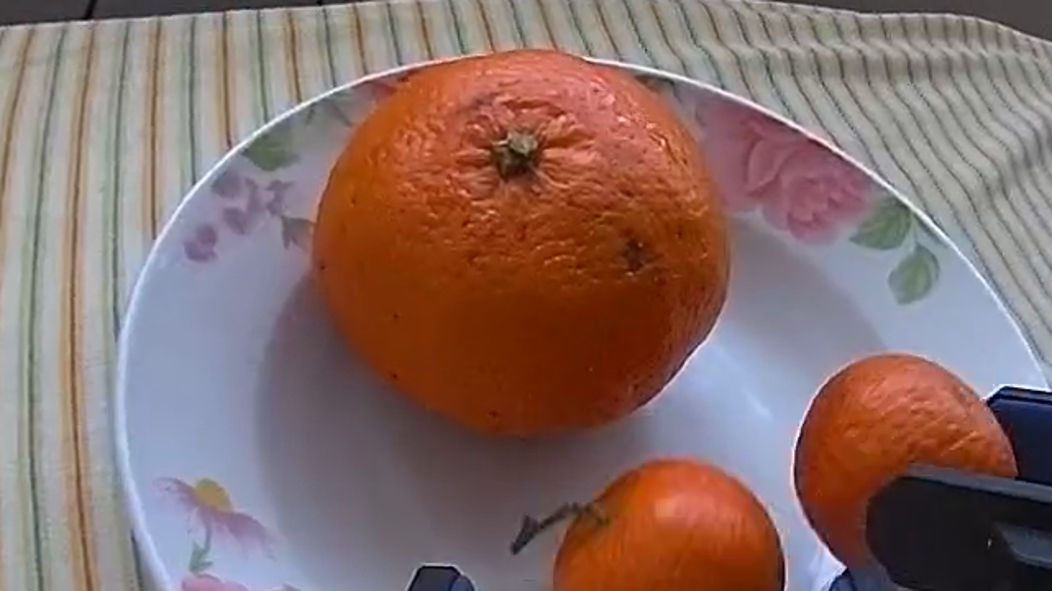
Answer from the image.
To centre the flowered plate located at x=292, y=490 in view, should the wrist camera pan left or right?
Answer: left
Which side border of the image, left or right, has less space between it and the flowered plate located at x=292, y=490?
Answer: left
